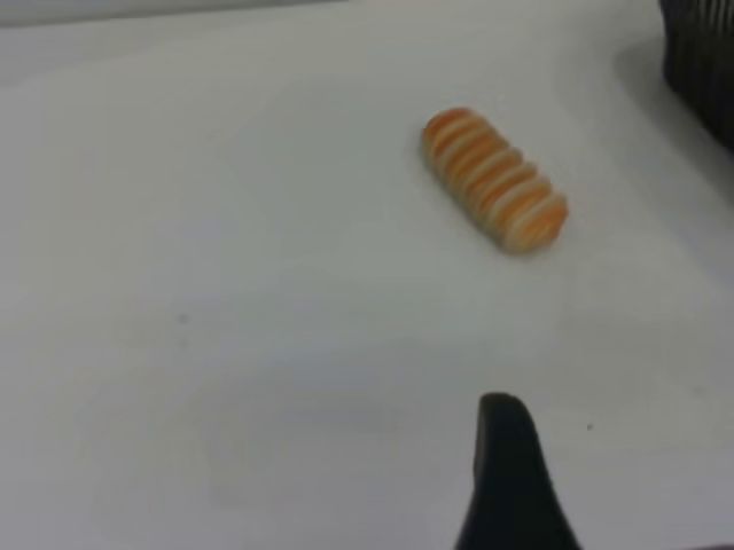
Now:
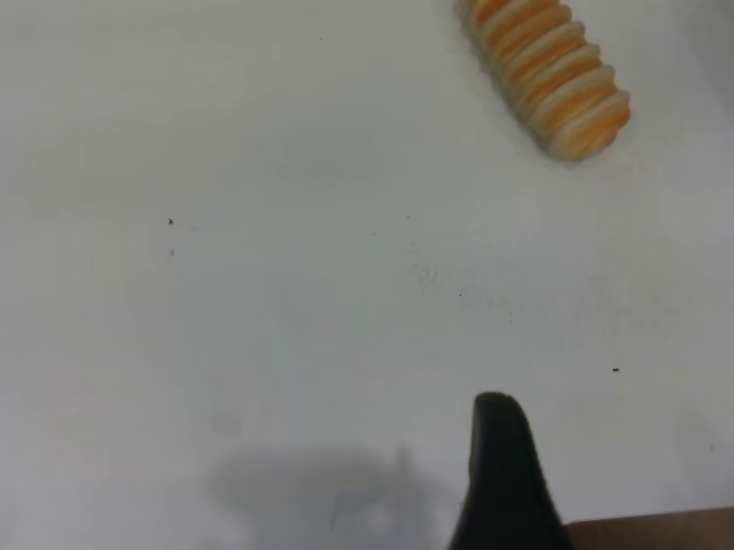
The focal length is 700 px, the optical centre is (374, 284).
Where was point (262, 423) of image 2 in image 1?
[257, 488]
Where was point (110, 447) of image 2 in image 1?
[111, 517]
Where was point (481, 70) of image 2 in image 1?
[442, 193]
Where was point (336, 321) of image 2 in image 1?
[326, 393]
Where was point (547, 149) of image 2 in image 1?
[502, 245]
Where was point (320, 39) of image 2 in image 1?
[308, 177]
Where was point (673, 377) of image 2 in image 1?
[643, 430]
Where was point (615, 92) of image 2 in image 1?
[552, 193]
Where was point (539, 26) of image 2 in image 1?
[484, 151]
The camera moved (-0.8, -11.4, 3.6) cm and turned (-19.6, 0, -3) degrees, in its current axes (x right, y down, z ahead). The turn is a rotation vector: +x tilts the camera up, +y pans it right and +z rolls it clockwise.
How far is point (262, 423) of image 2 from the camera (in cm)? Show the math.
Same point in image 1: (257, 488)
Lens distortion: small
With the camera's turn undone = (257, 488) rotated by (19.6, 0, 3) degrees = (257, 237)
Disparity in y = 237 - 423 = -186 px
Pixels from centre = 237 - 284 = -47 px
Depth = (focal length · move down - pixels from centre · move ahead) / disparity = (700 · (-11.4) - (-47) · 3.6) / (-186) = (-7980 - (-169.2)) / (-186) = -7810.8 / (-186) = 42.0 cm
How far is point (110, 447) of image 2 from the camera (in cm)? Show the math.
Same point in image 1: (111, 517)
Lens distortion: small
With the camera's turn undone = (111, 517) rotated by (19.6, 0, 3) degrees = (118, 256)
Disparity in y = 256 - 447 = -191 px
Pixels from centre = 256 - 284 = -28 px
Depth = (focal length · move down - pixels from centre · move ahead) / disparity = (700 · (-11.4) - (-28) · 3.6) / (-191) = (-7980 - (-100.8)) / (-191) = -7879.2 / (-191) = 41.3 cm
